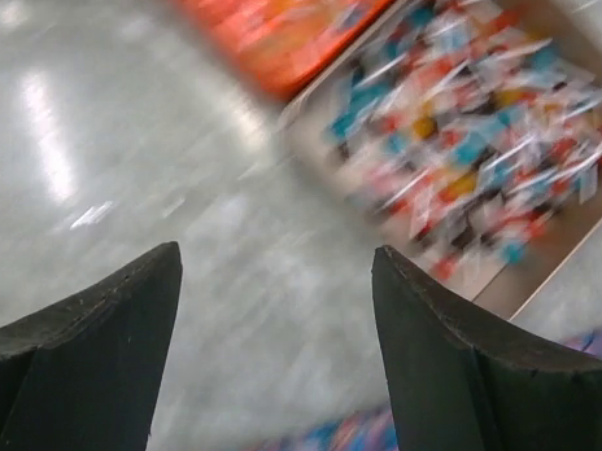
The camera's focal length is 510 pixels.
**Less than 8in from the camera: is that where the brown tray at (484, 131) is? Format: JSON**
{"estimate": false}

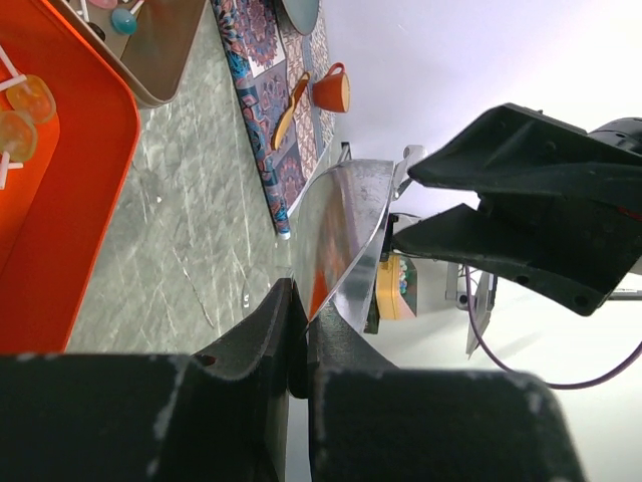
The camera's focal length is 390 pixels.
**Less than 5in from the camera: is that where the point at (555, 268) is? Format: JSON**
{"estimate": false}

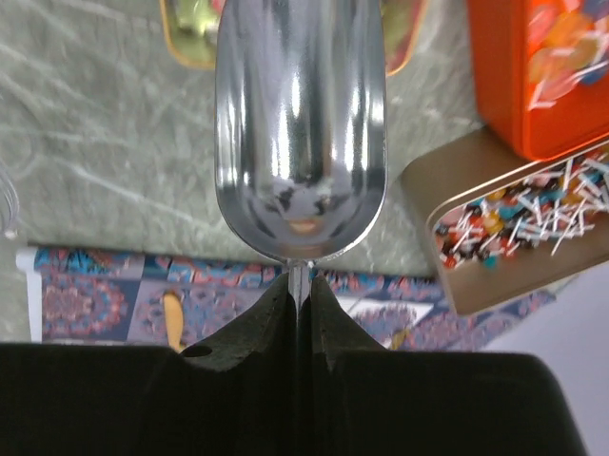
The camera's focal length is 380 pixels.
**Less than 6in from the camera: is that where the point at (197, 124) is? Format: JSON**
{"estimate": false}

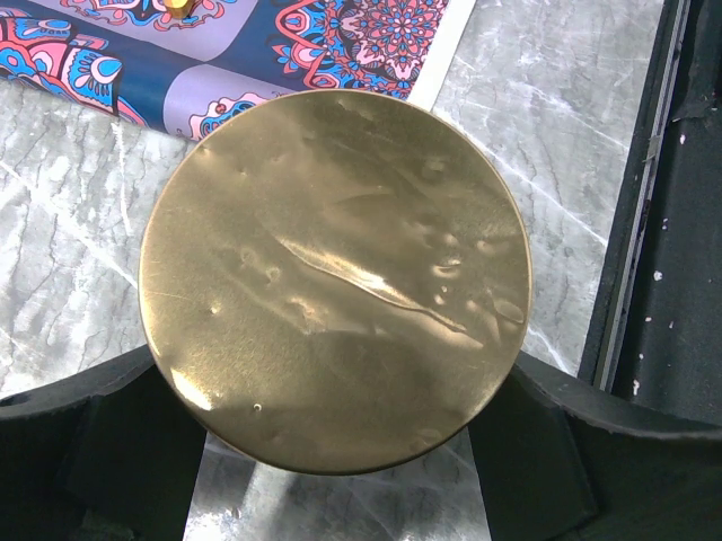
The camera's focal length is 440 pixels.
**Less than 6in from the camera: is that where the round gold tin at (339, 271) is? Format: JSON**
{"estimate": true}

